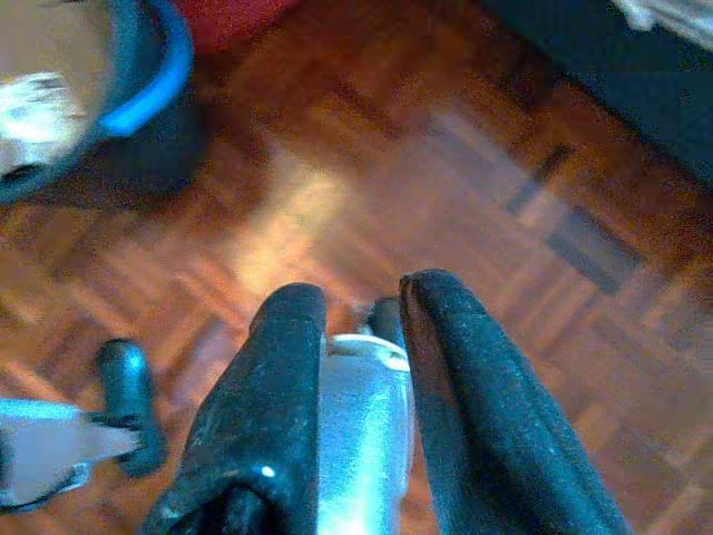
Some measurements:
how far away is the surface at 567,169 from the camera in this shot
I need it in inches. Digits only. 24.6
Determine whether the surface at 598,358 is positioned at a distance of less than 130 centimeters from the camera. Yes
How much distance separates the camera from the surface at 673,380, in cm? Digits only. 61.6
